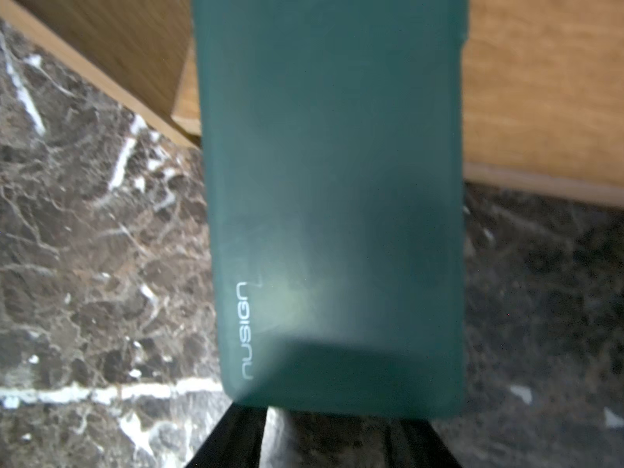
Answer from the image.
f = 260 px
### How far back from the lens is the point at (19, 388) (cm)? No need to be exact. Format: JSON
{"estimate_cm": 13}

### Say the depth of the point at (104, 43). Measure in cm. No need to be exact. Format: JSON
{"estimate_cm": 8}

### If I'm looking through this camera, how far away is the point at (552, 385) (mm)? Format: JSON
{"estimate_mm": 92}

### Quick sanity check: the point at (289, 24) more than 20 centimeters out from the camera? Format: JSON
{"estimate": false}

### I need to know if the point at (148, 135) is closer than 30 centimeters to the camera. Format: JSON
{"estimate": true}

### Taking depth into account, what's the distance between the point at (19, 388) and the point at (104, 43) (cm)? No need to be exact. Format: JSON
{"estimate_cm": 16}

